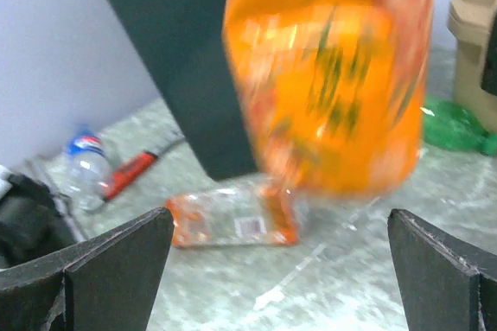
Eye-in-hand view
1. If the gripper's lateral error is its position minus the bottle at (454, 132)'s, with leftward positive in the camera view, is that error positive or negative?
positive
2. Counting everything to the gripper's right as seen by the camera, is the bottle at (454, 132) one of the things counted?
yes
